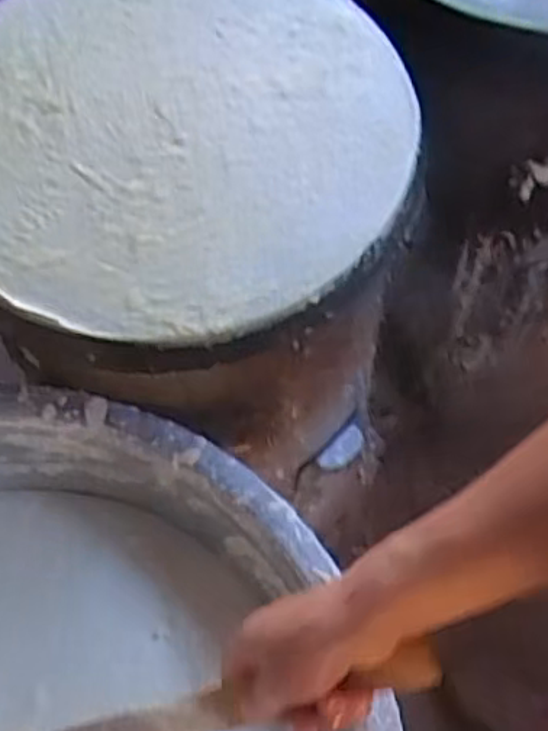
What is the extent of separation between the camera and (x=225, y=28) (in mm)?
658

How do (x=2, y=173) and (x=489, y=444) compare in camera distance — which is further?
(x=489, y=444)

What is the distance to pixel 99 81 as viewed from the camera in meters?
0.64

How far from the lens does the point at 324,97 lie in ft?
2.08

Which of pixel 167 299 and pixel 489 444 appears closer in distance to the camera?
pixel 167 299

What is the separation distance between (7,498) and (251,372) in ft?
0.80

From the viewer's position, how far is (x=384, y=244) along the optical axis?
0.59 m

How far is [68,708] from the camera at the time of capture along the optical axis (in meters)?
0.62

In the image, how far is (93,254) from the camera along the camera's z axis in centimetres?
58.1

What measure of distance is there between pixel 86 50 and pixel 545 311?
635mm

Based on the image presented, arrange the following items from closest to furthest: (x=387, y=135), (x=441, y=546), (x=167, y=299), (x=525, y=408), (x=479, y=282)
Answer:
1. (x=441, y=546)
2. (x=167, y=299)
3. (x=387, y=135)
4. (x=479, y=282)
5. (x=525, y=408)

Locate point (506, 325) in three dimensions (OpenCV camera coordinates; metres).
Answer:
(0.282, -0.048, 1.037)

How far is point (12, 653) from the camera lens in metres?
0.63

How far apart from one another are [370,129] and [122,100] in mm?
184

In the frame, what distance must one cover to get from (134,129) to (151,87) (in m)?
0.04

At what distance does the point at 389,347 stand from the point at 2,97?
0.66m

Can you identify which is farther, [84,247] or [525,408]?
[525,408]

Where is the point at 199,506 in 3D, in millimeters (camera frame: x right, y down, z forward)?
(-57, 109, 647)

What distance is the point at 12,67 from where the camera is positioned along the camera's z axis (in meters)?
0.66

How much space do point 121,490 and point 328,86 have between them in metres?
0.35

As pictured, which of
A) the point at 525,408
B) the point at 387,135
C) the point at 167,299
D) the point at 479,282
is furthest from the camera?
the point at 525,408

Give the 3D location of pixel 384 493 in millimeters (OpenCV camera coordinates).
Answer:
(181, 210, 1382)

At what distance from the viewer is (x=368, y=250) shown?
1.905ft
